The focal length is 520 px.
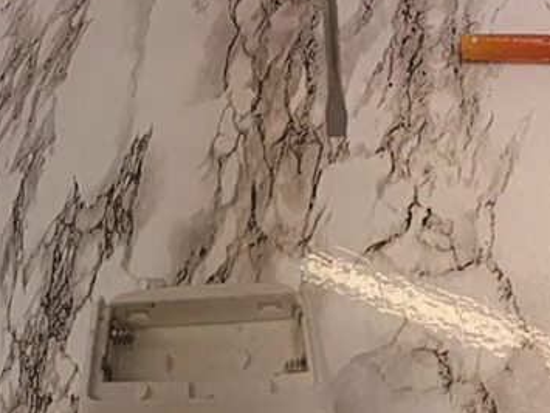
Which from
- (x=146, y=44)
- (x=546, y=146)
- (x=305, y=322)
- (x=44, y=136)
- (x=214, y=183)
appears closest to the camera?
(x=305, y=322)

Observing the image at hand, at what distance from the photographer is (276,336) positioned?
118mm

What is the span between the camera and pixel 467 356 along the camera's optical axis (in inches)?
6.54

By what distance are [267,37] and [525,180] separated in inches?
5.42

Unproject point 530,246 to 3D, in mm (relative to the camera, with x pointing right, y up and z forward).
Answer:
(89, -12, 167)

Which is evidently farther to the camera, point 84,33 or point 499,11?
point 84,33

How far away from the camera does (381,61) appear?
0.21 metres

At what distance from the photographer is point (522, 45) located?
18.1 centimetres

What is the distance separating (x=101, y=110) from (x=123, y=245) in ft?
0.29

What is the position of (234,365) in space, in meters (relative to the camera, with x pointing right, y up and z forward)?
(-0.008, -0.035, 0.111)

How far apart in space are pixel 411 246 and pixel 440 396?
0.179 feet

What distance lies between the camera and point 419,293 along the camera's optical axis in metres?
0.18

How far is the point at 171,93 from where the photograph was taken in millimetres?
266

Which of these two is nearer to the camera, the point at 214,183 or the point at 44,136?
the point at 214,183

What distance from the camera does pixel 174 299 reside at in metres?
0.12

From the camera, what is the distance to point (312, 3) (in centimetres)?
24.1

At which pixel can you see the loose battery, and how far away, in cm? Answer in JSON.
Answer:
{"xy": [515, 48], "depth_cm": 18.3}

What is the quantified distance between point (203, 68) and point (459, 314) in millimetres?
171
